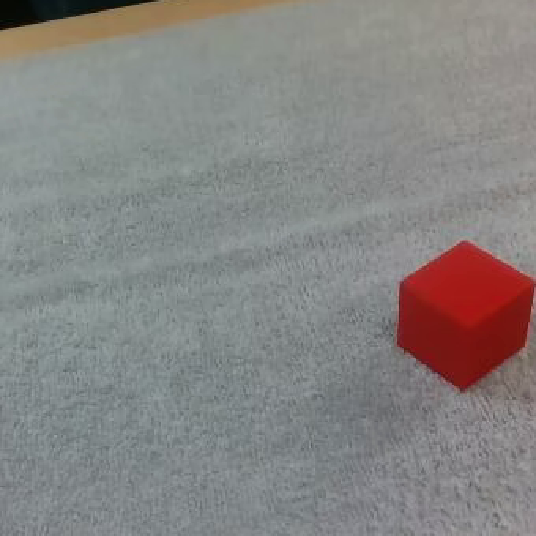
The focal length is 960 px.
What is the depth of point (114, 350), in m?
0.441
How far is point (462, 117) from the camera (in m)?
0.533
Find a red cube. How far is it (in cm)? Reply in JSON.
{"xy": [467, 301], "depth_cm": 38.7}
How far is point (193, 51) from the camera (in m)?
0.622
